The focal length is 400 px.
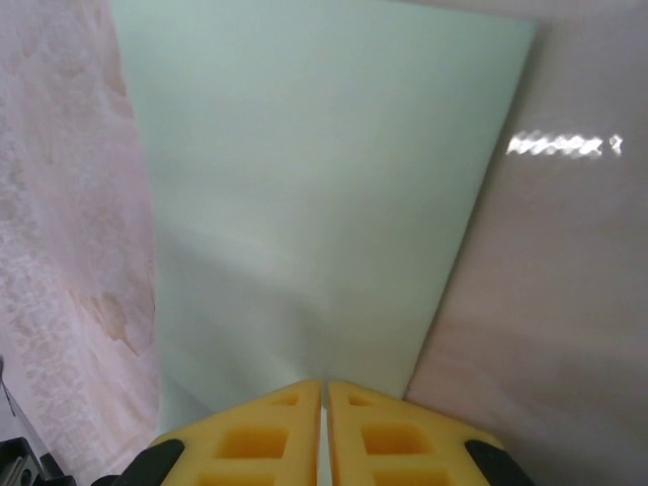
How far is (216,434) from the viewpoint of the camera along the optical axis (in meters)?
0.065

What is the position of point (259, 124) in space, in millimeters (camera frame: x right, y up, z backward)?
(-14, 26, -84)

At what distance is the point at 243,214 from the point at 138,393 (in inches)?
5.33

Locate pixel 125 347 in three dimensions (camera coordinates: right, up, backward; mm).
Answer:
(-90, -45, -178)

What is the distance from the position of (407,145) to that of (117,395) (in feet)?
0.688

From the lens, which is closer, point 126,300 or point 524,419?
point 524,419

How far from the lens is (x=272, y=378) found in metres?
0.107

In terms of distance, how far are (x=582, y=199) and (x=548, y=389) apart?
29mm

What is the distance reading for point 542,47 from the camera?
0.049m

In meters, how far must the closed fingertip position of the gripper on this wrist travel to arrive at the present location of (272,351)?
0.019

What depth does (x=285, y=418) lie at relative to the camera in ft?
0.231

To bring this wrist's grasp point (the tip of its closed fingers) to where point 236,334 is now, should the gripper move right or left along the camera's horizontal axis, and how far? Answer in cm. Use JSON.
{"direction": "left", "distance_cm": 2.5}

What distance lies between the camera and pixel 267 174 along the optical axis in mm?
86

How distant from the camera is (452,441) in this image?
6.3 centimetres

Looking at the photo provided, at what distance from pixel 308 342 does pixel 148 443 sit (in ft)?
0.504

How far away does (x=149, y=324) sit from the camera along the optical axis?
0.153m

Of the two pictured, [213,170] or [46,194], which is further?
[46,194]

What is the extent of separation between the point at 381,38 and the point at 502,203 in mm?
32

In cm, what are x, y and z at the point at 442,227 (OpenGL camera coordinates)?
(1.9, 0.3, -6.4)

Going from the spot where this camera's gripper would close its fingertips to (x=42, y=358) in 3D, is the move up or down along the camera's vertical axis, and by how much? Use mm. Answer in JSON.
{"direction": "down", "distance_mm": 55}

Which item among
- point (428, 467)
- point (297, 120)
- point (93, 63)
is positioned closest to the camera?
point (428, 467)

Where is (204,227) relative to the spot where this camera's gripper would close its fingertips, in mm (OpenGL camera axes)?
(-33, 41, -13)

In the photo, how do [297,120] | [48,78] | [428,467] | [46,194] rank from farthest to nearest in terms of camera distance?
[46,194]
[48,78]
[297,120]
[428,467]

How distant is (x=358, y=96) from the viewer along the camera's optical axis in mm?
68

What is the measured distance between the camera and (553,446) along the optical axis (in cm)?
6.2

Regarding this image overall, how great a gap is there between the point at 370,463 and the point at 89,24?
14.1 centimetres

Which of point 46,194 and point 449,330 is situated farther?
point 46,194
